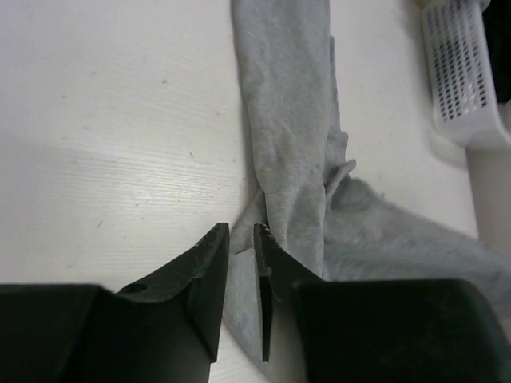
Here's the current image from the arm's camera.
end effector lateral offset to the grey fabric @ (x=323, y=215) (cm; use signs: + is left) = -7.5
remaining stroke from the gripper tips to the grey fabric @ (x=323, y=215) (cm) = 9.2
